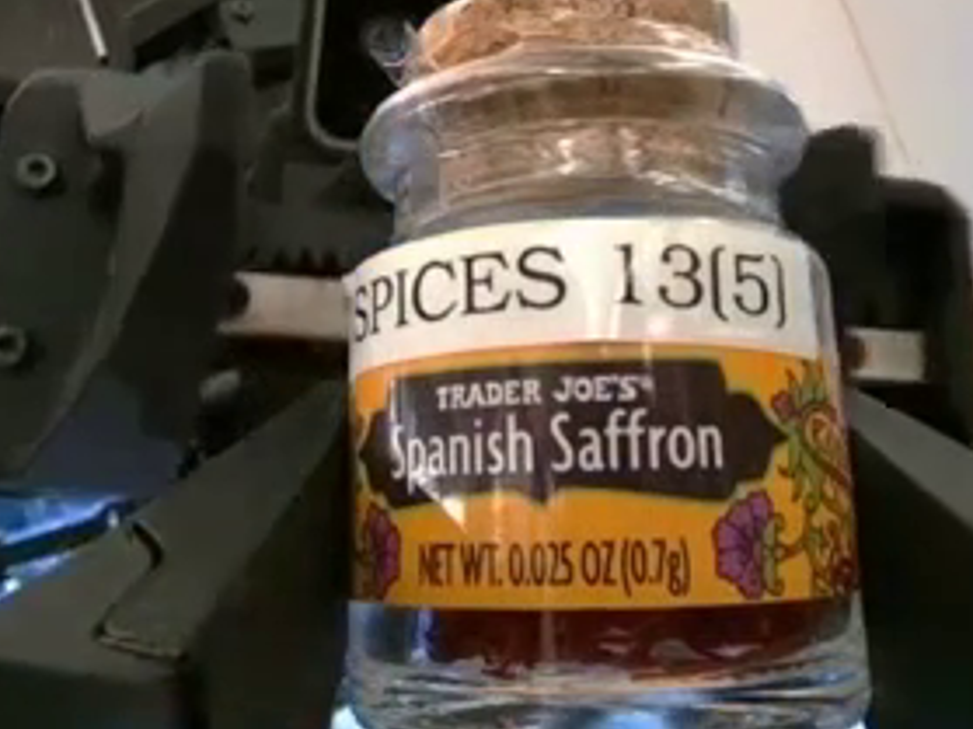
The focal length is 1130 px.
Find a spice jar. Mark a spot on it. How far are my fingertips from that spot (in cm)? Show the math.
Where the fingertips would meet: pixel (582, 435), depth ≈ 11.0 cm
Spice jar: pixel (601, 483), depth ≈ 8.1 cm
Ahead = object depth - fingertip depth = 8.1 - 11.0 = -2.9 cm
Right of the fingertips ≈ -0.1 cm
Down from the fingertips ≈ -0.2 cm
Straight-line distance = √(ahead² + right² + down²) = √((-2.9)² + (-0.1)² + (-0.2)²) = 2.9 cm
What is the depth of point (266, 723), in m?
0.07
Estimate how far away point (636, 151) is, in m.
0.09
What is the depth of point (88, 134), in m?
0.16
